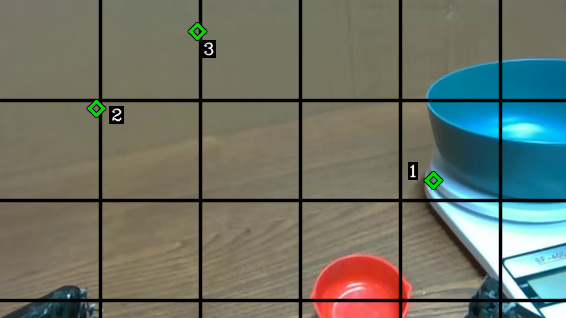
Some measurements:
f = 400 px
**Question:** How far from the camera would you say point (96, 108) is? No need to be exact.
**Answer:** approximately 58 centimetres

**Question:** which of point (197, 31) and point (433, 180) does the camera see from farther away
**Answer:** point (197, 31)

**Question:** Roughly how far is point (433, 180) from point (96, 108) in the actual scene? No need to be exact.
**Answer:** approximately 47 centimetres

